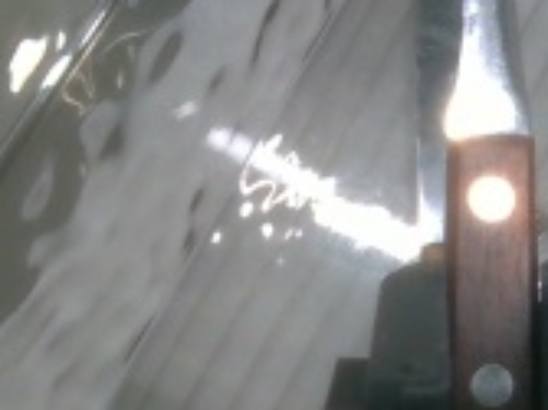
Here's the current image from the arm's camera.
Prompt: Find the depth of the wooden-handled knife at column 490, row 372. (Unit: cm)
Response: approx. 8.0 centimetres

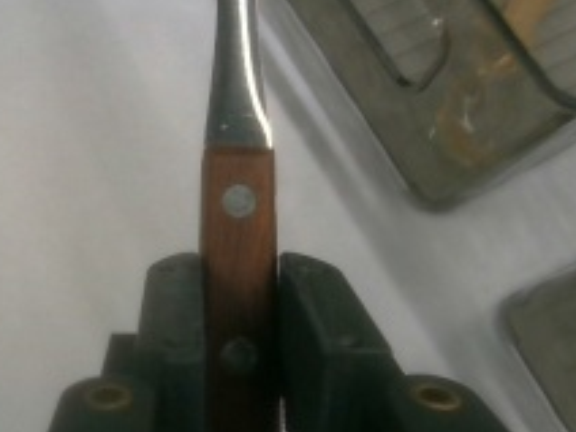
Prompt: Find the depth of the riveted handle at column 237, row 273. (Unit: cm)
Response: approx. 8.7 centimetres

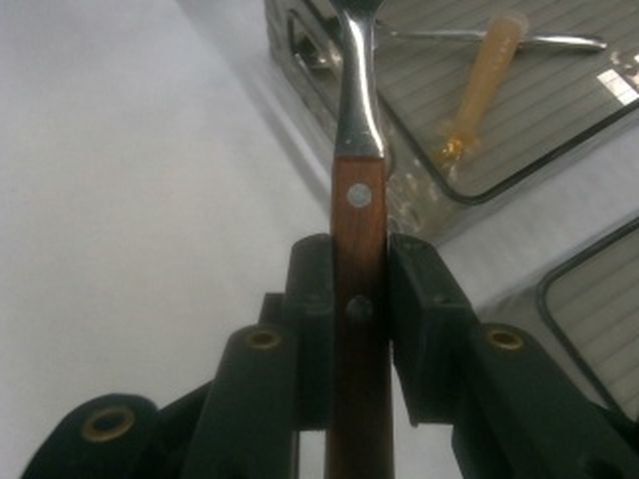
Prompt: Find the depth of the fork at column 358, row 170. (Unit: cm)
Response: approx. 8.9 centimetres

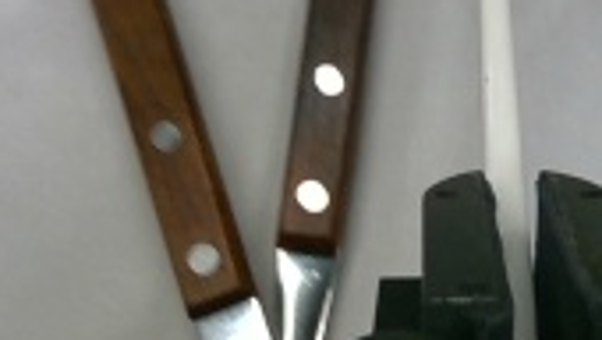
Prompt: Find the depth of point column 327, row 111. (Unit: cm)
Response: approx. 16.6 centimetres

